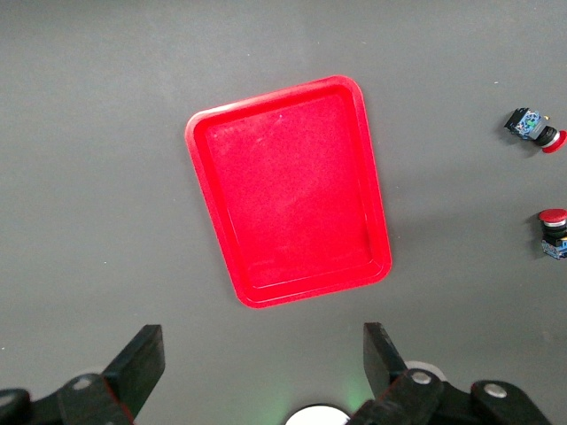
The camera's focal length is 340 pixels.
The red tray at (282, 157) lies ahead of the gripper tips, along the gripper axis, by 38.7 centimeters.
Lining up the fingers on the red tray means moving them 0.3 centimeters right and 12.2 centimeters up.
